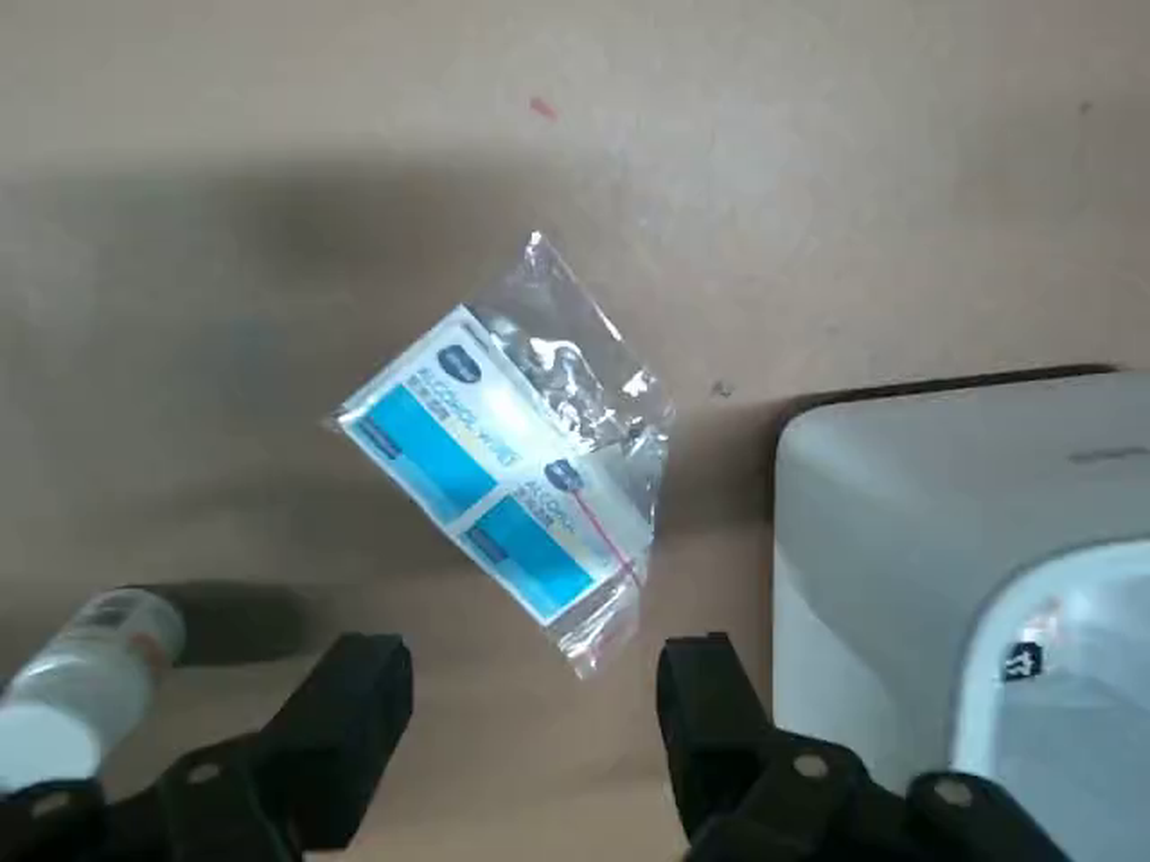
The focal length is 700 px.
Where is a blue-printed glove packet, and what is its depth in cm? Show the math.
Position in the image: (521, 422)
Edge pixels: (435, 325), (648, 552)
Apparent span = √((648 - 435)² + (552 - 325)²) = 311 px
Physical span ≈ 10.7 cm
Depth = focal length · physical span / apparent span = 700 · 10.7 / 311 = 24.1 cm
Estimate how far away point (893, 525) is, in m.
0.161
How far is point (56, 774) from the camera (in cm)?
17.7
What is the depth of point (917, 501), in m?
0.158
